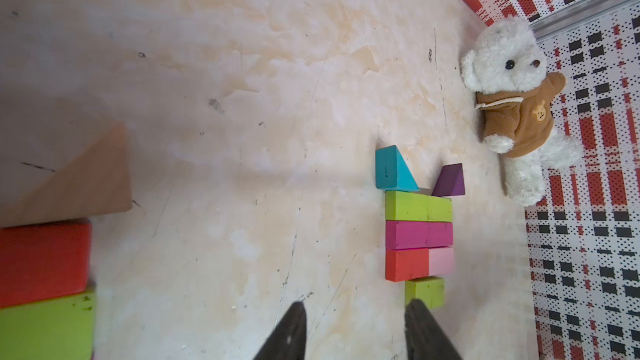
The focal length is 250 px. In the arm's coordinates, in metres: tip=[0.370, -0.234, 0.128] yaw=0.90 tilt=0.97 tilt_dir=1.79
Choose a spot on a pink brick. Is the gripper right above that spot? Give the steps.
Pink brick: at (440, 254)
Going straight down, the gripper lands at: (246, 276)
Gap right in the image: about 0.231 m
Gap up in the image: about 0.003 m
Image right, in the arm's axes = (cos(yaw), sin(yaw)) = (cos(0.90), sin(0.90)) = (0.622, 0.783)
Image up, in the arm's axes = (-sin(yaw), cos(yaw)) = (-0.783, 0.622)
Move = gap right * image right + gap up * image up = 0.231 * (0.622, 0.783) + 0.003 * (-0.783, 0.622) = (0.141, 0.183) m
Goal = tip + move = (0.370, -0.234) + (0.141, 0.183) = (0.511, -0.051) m
Distance to move = sqrt(0.141^2 + 0.183^2) = 0.231 m
Lined up (within 0.02 m)? 0.231 >= 0.02, so no
